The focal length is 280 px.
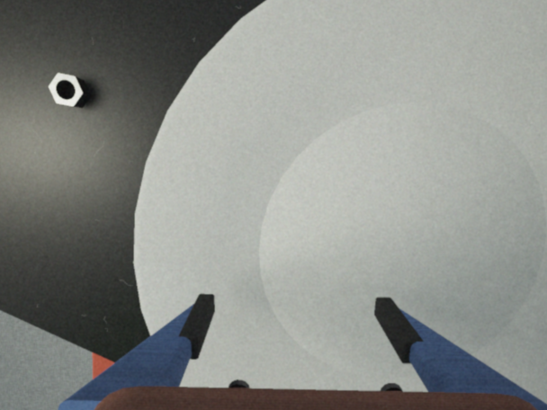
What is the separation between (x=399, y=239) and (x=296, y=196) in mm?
58

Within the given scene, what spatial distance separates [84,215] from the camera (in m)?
0.143

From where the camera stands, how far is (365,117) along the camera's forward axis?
13.4 cm

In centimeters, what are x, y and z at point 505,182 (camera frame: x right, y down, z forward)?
(11.5, -1.1, 14.2)

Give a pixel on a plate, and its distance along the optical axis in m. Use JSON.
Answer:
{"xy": [363, 188], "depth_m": 0.140}

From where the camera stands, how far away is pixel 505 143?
0.138 metres

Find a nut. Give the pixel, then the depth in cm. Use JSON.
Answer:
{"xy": [61, 90], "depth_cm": 12.9}

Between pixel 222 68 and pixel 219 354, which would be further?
pixel 219 354

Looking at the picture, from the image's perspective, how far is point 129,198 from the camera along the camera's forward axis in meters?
0.142

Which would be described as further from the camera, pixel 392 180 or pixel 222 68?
pixel 392 180

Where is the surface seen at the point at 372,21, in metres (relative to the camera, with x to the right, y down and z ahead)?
(0.040, -0.075, 0.116)

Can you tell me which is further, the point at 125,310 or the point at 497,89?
the point at 125,310

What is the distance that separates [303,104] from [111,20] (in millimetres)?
95

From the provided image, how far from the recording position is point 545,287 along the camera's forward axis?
0.151 meters

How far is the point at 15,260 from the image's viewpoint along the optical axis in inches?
5.75

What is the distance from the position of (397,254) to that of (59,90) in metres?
0.180

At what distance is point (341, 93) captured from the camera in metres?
0.128

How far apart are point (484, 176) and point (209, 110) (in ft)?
0.445

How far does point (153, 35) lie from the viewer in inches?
5.06
